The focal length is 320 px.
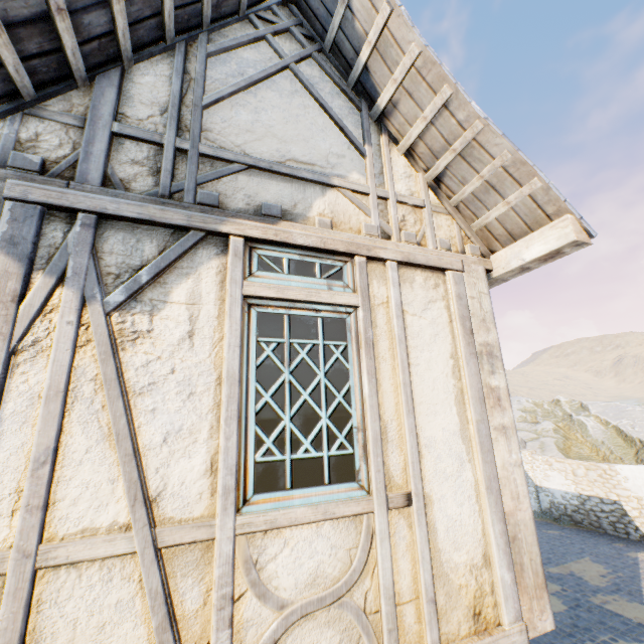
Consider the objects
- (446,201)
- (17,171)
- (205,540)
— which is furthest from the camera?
(446,201)

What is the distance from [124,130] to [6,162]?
0.74 meters

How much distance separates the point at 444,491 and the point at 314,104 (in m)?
3.63

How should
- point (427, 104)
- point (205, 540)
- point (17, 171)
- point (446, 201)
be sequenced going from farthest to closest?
point (446, 201) → point (427, 104) → point (17, 171) → point (205, 540)

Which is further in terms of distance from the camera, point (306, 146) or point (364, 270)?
point (306, 146)

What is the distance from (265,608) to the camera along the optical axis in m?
1.80

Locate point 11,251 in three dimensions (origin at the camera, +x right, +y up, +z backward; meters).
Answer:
(-1.72, 0.39, -1.78)

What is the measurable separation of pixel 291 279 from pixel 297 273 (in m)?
0.07

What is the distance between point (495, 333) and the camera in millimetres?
3064

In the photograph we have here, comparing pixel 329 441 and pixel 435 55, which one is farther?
pixel 435 55

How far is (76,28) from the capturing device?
2.08 metres

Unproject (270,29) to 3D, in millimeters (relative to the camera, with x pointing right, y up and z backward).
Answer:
(-509, 2871, -3162)

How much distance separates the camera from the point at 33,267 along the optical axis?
183 cm

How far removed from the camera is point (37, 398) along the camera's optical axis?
168cm

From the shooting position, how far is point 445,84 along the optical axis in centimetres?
282

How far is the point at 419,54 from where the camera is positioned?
2801mm

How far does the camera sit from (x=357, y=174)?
10.2ft

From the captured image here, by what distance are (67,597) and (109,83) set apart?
3212mm

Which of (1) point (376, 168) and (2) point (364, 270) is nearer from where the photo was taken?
(2) point (364, 270)

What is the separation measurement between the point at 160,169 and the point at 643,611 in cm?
1526

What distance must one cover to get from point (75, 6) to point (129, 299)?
1840 mm

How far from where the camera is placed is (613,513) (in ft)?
47.3

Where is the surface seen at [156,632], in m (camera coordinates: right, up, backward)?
(-0.81, -1.52, -1.58)
